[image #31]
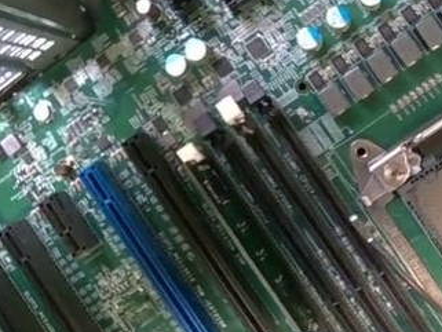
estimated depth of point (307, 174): 0.196 m.
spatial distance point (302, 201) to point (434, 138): 0.054 m.
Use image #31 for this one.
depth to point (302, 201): 0.198 m.
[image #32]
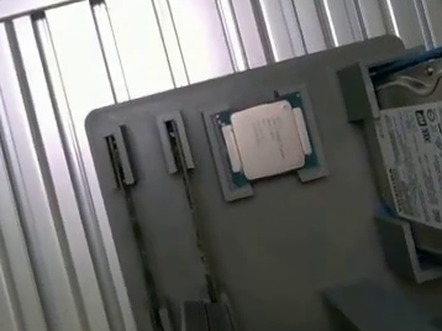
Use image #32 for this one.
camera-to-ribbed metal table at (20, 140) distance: 0.300 m.
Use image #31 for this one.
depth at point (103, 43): 0.214 m.
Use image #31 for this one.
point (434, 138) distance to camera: 0.191 m.
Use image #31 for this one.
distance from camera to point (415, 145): 0.191 m.
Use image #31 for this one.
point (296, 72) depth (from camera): 0.200 m.
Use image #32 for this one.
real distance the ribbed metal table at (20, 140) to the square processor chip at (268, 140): 0.157 m.
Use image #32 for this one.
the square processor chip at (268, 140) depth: 0.295 m.
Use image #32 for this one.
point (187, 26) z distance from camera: 0.308 m.
